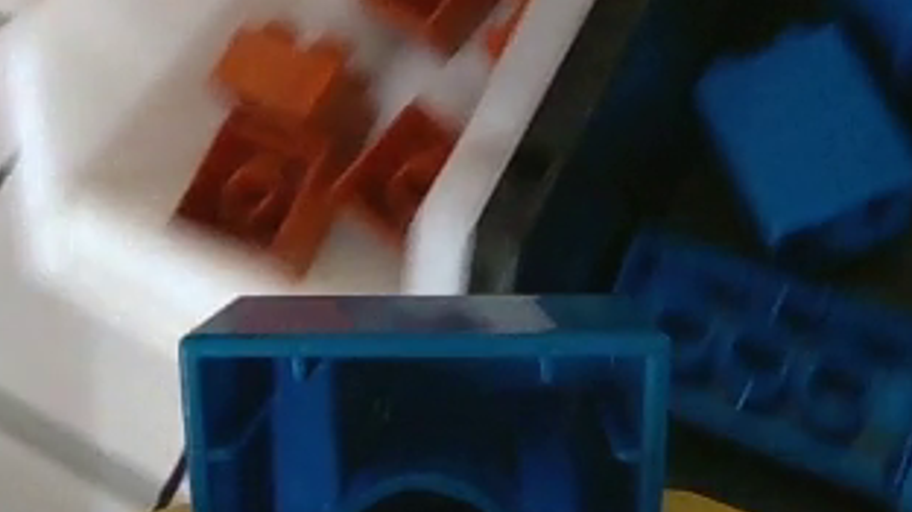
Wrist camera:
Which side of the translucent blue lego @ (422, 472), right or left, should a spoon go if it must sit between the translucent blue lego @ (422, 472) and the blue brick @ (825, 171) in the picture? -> right
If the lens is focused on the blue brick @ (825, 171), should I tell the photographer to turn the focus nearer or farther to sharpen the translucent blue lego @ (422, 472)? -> nearer
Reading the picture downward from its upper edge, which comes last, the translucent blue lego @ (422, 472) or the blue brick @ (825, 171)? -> the translucent blue lego
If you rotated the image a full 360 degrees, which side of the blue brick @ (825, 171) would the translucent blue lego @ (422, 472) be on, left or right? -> left
